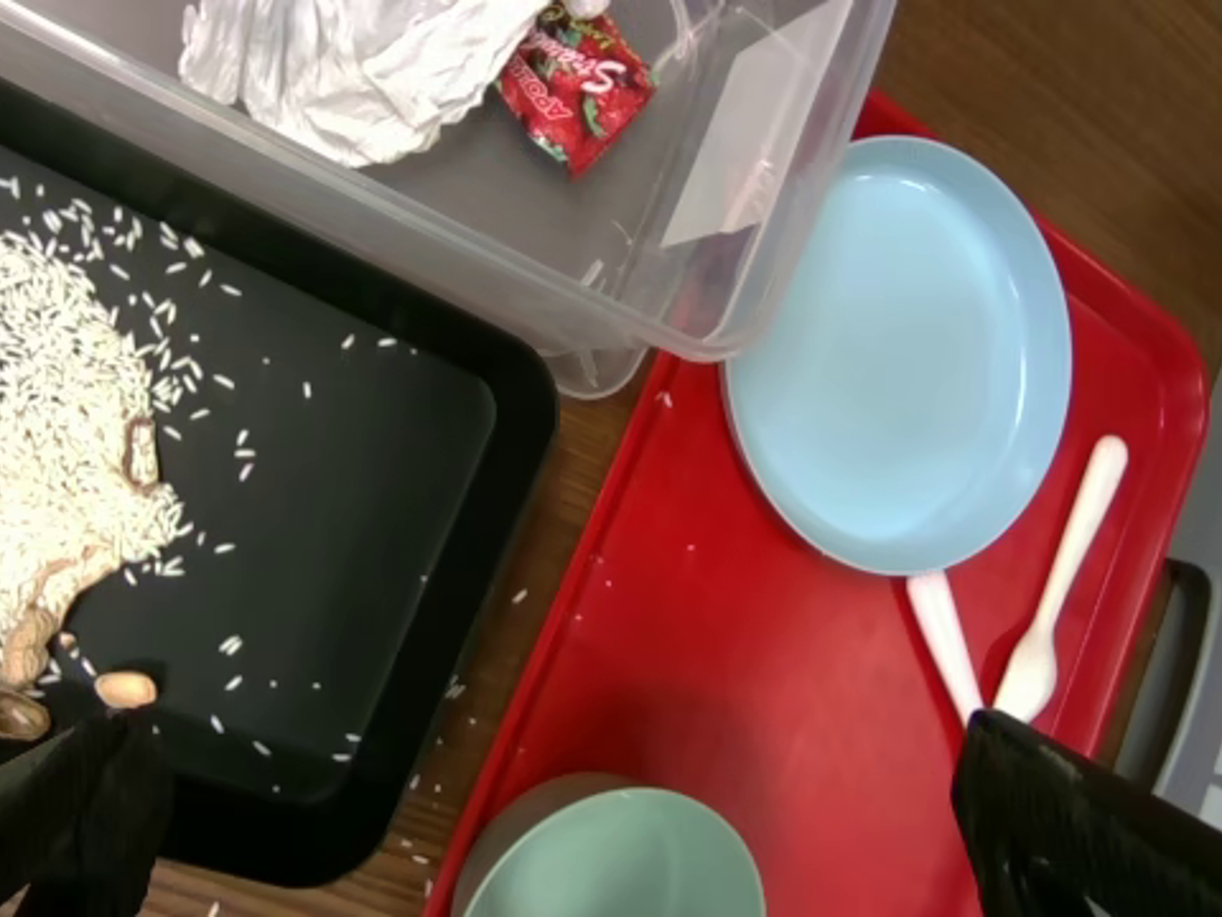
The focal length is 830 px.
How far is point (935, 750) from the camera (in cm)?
38.7
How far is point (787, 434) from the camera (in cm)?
34.9
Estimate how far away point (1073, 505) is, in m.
0.411
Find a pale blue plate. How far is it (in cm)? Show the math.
Pixel: (897, 390)
Edge pixels: (815, 544), (1013, 194)
Size in the image = √((1013 − 815)² + (544 − 194)²) = 402 px
True size ≈ 18.2 cm
Distance from the camera = focal length × true size / size in the image = 830 × 18.2 / 402 = 37.6 cm
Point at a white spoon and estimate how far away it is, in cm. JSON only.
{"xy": [1032, 666], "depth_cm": 39.5}
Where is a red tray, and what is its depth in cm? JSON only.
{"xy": [731, 683], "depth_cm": 34.7}
